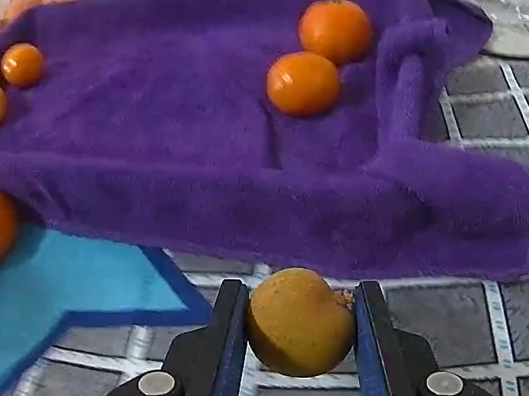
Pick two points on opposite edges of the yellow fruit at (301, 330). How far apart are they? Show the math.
Real size ~ 2.6 cm
Edges: (301, 268), (301, 376)
Size in pixels = 376 - 268 = 108 px
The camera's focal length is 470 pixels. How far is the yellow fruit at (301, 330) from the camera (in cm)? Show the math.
Distance = focal length * real size / size in pixels = 470 * 2.6 / 108 = 11.3 cm
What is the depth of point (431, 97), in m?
0.21
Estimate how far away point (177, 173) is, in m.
0.17
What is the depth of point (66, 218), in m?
0.19
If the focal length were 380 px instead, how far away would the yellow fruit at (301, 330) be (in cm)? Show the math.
Distance = focal length * real size / size in pixels = 380 * 2.6 / 108 = 9.1 cm
